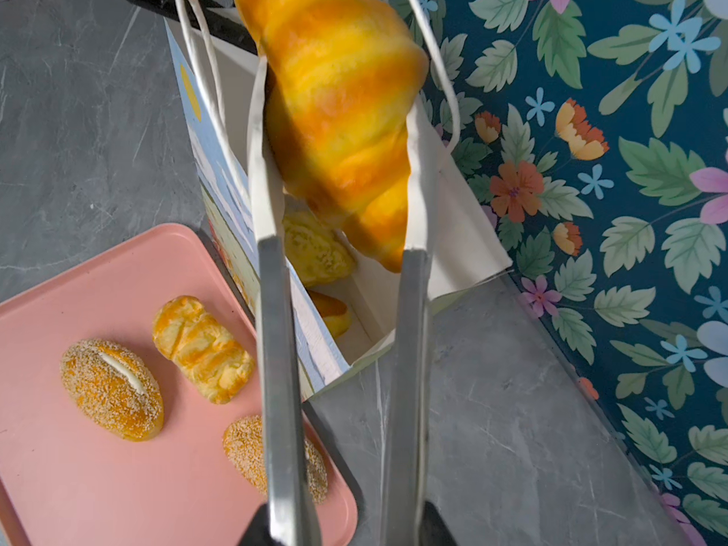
Input: If the image were flipped vertically, which would be further left, the ridged croissant or the pastry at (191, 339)?
Output: The pastry.
Input: A person faces the camera. To push the pastry toward the ridged croissant, which way should they slide it, their left or right?
Output: Left.
Input: To approach the pink tray at (122, 519), should a gripper at the image's centre head right or left in the picture?
Output: Left.
Input: In a depth visualization where nearer surfaces are drawn brighter, which would appear brighter, the ridged croissant or the pastry?
Output: The ridged croissant.
Input: If they were exactly equal in size, which would fill more of the frame: the ridged croissant or the pastry?
Output: The ridged croissant.
